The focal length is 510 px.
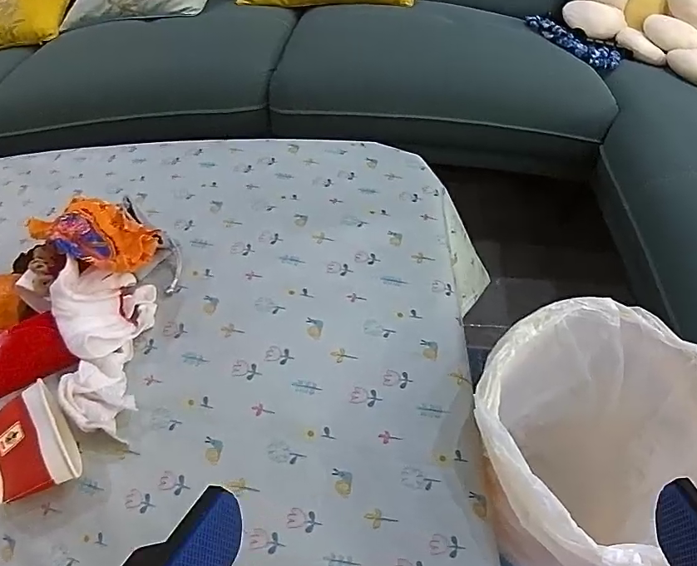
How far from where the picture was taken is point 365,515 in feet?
1.07

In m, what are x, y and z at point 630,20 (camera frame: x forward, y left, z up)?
(1.179, -0.747, 0.787)

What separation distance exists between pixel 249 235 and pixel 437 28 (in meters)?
0.79

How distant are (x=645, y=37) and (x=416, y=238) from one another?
3.734ft

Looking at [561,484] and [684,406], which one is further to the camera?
[561,484]

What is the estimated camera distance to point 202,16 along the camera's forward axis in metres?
1.07

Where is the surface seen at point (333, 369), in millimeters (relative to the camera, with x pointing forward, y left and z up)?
(409, 12, -68)

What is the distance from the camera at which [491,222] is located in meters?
1.23

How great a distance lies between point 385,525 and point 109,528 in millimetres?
200

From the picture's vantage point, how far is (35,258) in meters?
0.40

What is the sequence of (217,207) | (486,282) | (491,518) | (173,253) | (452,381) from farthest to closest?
(486,282) → (217,207) → (173,253) → (452,381) → (491,518)

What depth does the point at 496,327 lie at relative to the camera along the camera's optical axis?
1.01 m

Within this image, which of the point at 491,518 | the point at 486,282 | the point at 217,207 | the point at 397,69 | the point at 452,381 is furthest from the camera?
the point at 397,69

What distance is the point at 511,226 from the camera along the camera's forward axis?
1.22 metres

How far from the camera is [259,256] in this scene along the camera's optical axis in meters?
0.49

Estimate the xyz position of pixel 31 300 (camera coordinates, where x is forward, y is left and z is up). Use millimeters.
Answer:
(405, 291, -5)

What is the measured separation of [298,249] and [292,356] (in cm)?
12.3

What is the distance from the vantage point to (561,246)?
1.19m

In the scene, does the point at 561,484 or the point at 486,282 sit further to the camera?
the point at 486,282

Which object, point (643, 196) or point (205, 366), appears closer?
point (205, 366)

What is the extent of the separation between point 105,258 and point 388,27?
86.3cm

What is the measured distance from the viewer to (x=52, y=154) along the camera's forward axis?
62.8cm

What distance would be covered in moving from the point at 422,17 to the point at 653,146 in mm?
592
